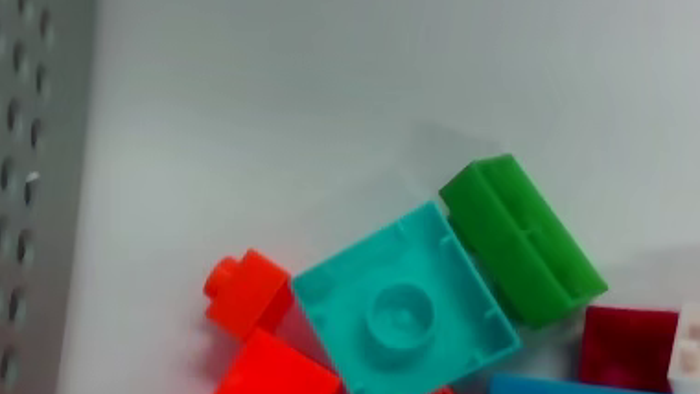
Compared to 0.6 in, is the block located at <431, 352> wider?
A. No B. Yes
B
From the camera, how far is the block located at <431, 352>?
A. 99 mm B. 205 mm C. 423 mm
B
